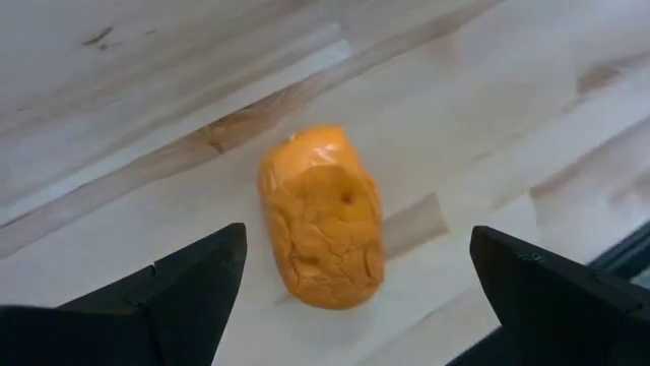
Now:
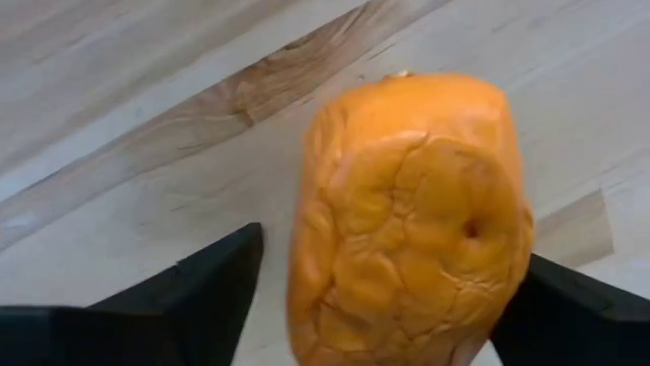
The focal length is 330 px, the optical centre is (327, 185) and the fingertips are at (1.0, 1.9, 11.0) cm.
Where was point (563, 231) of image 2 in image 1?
[417, 217]
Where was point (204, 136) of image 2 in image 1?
[191, 159]
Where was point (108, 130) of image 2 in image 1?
[126, 156]
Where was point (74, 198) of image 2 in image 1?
[101, 200]
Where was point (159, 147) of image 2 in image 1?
[161, 166]
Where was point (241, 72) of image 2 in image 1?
[217, 121]
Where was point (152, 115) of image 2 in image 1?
[158, 146]
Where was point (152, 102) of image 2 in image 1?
[159, 138]
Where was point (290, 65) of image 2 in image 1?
[248, 117]
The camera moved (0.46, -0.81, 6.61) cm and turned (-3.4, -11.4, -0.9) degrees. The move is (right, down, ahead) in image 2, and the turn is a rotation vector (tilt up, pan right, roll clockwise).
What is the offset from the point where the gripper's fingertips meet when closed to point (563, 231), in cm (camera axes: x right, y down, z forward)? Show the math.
Same point in image 1: (417, 217)
Lens distortion: small
Corrected for the turn = (417, 217) rotated by (3.4, 11.4, 0.9) degrees = (492, 201)
Shift in x = 492 - 563 = -71 px
Pixels from centre = 492 - 327 = 165 px
Depth = (focal length × move right - pixels from centre × move ahead) / shift = (330 × 0.46 - 165 × 6.61) / (-71) = (151.8 - 1090.65) / (-71) = -938.85 / (-71) = 13.2 cm
Right of the camera ≈ 9.6 cm
Down from the camera ≈ 1.8 cm
Offset = (right, down, depth) - fingertips = (9.6, 1.8, 13.2) - (1.0, 1.9, 11.0) = (8.6, -0.1, 2.2) cm
Between the fingers? no
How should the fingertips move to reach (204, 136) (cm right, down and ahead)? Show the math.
Same point in image 1: (191, 159)
Lens distortion: small
Corrected for the turn = (191, 159) rotated by (3.4, 11.4, 0.9) degrees = (263, 140)
Shift in x = 263 - 204 = 59 px
Pixels from centre = 263 - 327 = -64 px
Depth = (focal length × move right - pixels from centre × move ahead) / shift = (330 × 0.46 - (-64) × 6.61) / 59 = (151.8 - (-423.04)) / 59 = 574.84 / 59 = 9.7 cm
Right of the camera = (x - centre x) × depth / focal length = (204 - 327) × 9.7 / 330 = -3.6 cm
Down from the camera = (y - centre y) × depth / focal length = (136 - 185) × 9.7 / 330 = -1.4 cm
Offset = (right, down, depth) - fingertips = (-3.6, -1.4, 9.7) - (1.0, 1.9, 11.0) = (-4.6, -3.3, -1.3) cm
Between the fingers? no
